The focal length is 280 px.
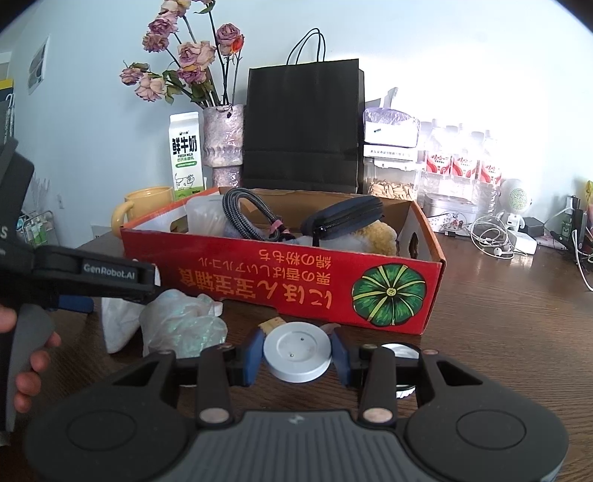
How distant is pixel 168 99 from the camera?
556 mm

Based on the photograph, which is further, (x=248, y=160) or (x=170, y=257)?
(x=248, y=160)

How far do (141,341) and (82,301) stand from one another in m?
0.094

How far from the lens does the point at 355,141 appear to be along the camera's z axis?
506mm

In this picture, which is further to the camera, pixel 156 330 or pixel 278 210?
pixel 278 210

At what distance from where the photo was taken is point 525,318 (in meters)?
0.224

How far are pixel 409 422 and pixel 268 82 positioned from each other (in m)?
0.631

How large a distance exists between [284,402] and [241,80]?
2.372 ft

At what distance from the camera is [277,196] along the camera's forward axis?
0.449 metres

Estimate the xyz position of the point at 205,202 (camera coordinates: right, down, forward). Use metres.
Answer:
(-0.109, -0.047, 0.322)

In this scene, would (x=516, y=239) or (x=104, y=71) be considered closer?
(x=516, y=239)

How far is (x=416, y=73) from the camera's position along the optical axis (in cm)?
50.8

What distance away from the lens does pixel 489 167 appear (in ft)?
1.585

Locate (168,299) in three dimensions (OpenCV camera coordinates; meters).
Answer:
(-0.088, 0.039, 0.175)

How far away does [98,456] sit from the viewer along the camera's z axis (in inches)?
1.21

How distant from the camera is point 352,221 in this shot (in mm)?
241

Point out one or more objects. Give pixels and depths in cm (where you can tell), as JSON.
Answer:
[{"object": "braided cable", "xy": [248, 215]}, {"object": "black zip case", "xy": [343, 219], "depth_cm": 24.0}, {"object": "round white disc", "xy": [297, 352], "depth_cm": 12.4}]

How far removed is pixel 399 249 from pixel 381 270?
20.7 centimetres
